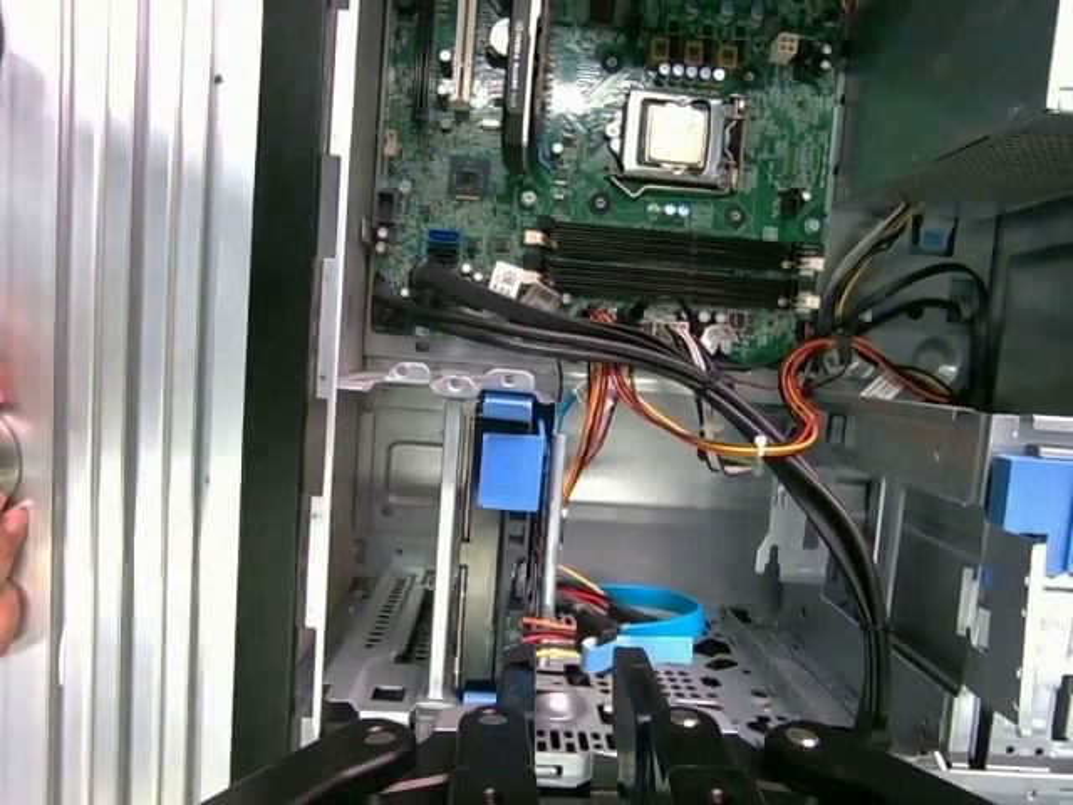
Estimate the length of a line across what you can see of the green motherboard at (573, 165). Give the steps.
Real span ~ 24.5 cm
Endpoints: (379, 152), (826, 183)
Span in pixels = sqrt((826 - 379)**2 + (183 - 152)**2) = 448 px
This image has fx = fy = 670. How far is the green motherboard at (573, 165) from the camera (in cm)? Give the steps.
Depth = focal length * real span / span in pixels = 670 * 24.5 / 448 = 36.6 cm
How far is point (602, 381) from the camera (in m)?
0.314
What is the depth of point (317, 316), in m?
0.209
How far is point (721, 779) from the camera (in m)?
0.091
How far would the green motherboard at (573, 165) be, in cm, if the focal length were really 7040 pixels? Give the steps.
Depth = focal length * real span / span in pixels = 7040 * 24.5 / 448 = 385.0 cm
